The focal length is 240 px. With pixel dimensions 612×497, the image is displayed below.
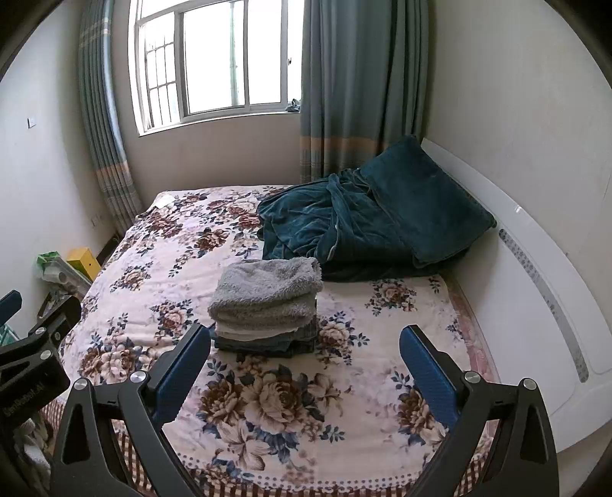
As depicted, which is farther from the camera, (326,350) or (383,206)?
(383,206)

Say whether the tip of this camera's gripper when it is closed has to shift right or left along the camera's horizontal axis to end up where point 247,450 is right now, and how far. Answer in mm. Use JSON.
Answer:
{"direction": "left", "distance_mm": 159}

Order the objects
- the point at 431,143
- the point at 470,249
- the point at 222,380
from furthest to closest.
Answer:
the point at 431,143
the point at 470,249
the point at 222,380

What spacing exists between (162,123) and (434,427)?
9.140ft

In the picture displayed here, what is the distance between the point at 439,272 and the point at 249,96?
179.2 centimetres

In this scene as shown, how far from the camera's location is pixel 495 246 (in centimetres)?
76.4

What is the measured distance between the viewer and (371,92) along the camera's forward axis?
1301mm

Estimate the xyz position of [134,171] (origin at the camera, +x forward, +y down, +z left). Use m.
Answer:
(1.744, -0.839, 1.644)

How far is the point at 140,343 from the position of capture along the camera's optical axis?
2.284ft

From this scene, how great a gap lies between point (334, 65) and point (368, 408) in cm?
183.1

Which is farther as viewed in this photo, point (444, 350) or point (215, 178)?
point (215, 178)

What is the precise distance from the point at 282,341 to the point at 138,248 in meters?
1.026

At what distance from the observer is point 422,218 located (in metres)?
0.908

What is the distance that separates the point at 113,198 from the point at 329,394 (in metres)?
2.425

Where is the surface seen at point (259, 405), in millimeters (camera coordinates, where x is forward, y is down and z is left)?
(594, 435, 130)

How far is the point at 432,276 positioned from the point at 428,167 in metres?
0.531

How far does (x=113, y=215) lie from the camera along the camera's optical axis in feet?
6.012

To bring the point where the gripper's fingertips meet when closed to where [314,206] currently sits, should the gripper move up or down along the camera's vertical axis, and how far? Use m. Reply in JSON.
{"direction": "up", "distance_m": 0.288}

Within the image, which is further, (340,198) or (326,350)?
(340,198)

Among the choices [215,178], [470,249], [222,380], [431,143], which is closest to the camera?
[222,380]

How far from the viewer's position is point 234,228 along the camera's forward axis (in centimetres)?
123.4

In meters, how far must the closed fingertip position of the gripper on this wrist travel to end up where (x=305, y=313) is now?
0.477

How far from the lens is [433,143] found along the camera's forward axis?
1.302m

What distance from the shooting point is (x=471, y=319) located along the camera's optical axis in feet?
2.667

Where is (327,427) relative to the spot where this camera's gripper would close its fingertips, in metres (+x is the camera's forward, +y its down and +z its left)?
(0.419, 0.449, -0.065)

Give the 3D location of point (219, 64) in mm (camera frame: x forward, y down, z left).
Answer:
(1336, -1566, 683)

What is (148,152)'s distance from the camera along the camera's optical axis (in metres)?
1.641
